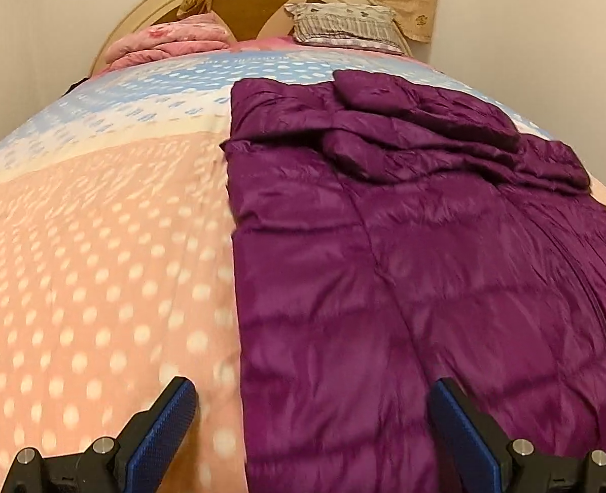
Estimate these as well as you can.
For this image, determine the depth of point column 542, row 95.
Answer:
123.8 cm
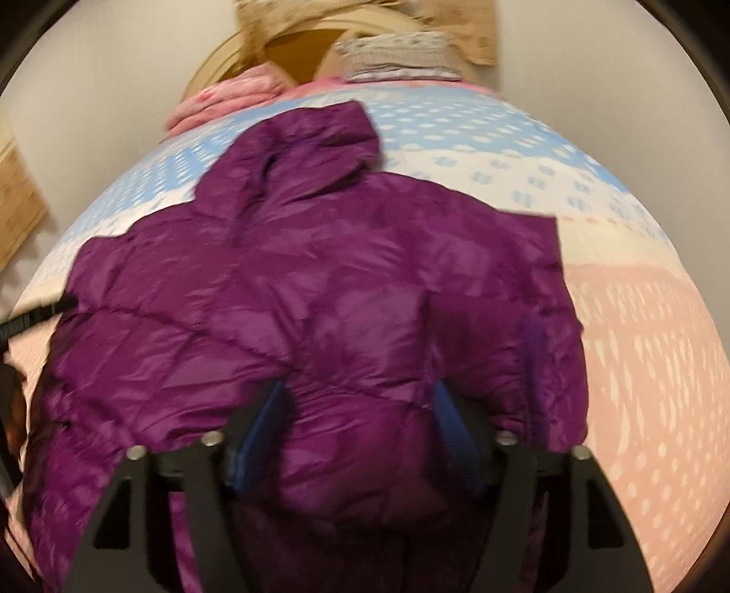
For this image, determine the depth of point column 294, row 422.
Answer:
10.7 cm
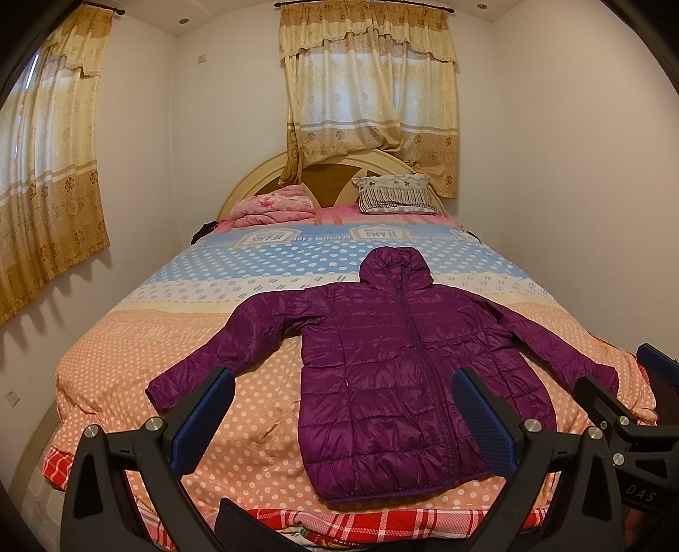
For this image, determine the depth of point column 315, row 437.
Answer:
34.1 cm
